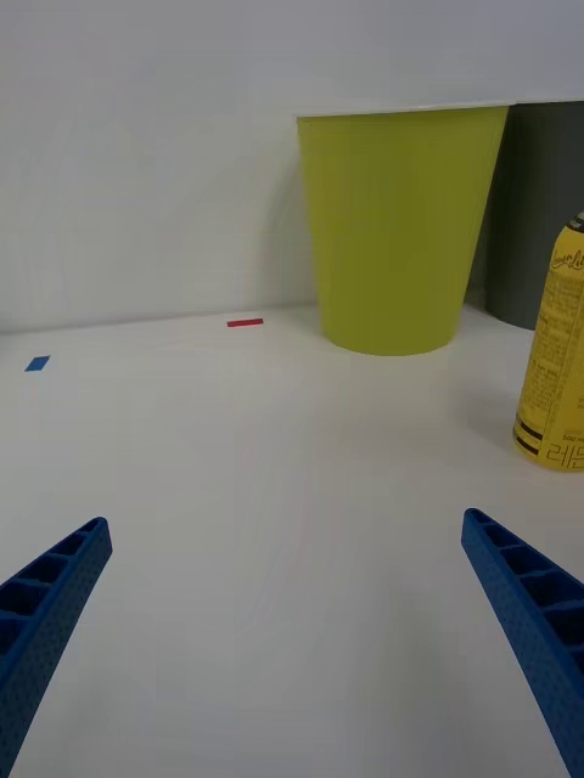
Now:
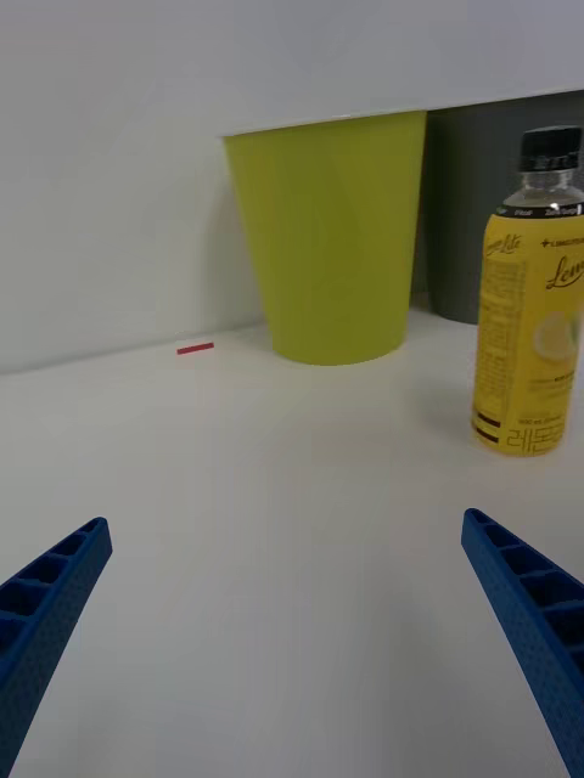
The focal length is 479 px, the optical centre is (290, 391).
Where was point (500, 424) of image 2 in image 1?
[542, 437]
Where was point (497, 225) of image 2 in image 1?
[568, 239]
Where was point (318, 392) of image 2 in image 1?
[362, 381]
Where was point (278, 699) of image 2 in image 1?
[297, 667]
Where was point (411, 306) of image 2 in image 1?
[465, 304]
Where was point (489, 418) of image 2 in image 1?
[532, 430]
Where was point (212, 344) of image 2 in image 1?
[262, 320]
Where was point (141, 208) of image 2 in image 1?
[209, 180]
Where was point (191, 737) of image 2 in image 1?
[216, 688]
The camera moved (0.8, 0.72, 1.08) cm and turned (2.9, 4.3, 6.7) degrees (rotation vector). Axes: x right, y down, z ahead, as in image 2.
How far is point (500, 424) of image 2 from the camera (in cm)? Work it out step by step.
Same point in image 1: (542, 437)
Lens distortion: small
With the camera's turn undone = (542, 437) rotated by (-2.9, -4.3, -6.7) degrees = (504, 433)
Disparity in y = 433 - 424 = 9 px, too small to triangulate
Depth ≈ 33.3 cm
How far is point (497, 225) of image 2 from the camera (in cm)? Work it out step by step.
Same point in image 1: (568, 239)
Lens distortion: small
With the camera's turn undone = (568, 239) rotated by (-2.9, -4.3, -6.7) degrees = (501, 243)
Disparity in y = 243 - 225 = 18 px
Pixels from centre = 243 - 391 = -148 px
Depth = (focal length × move down - pixels from centre × move ahead) / disparity = (479 × 0.72 - (-148) × 1.08) / 18 = (344.88 - (-159.84)) / 18 = 504.72 / 18 = 28.0 cm
